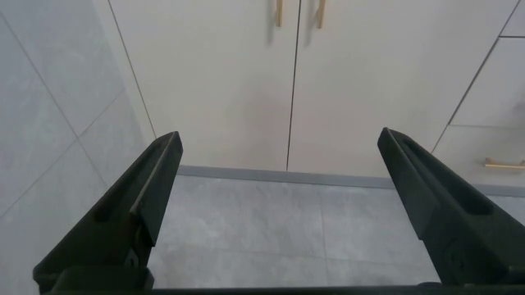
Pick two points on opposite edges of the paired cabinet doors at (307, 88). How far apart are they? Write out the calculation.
Real size ≈ 81.7 cm
Edges: (140, 88), (466, 88)
Apparent size = 466 - 140 = 326 px
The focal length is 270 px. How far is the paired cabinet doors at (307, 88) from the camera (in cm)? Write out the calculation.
Depth = focal length × real size / apparent size = 270 × 81.7 / 326 = 67.7 cm
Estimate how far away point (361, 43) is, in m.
0.579
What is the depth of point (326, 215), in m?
0.897
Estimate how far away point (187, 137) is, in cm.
82.1
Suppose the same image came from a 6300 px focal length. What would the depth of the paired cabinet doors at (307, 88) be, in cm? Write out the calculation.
Depth = focal length × real size / apparent size = 6300 × 81.7 / 326 = 1578.9 cm
